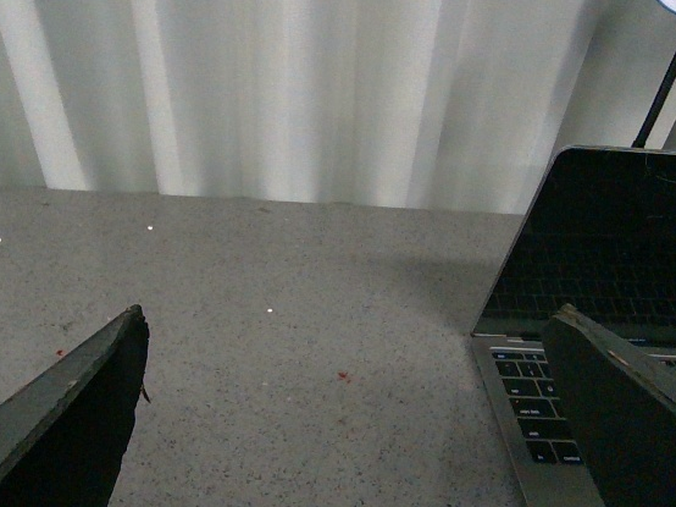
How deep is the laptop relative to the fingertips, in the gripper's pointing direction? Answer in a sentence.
Depth-wise, along the approach, the laptop lies in front of the fingers by 216 millimetres.
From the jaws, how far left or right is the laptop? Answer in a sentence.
Seen from the wrist camera, the laptop is offset from the fingertips by 189 millimetres right.
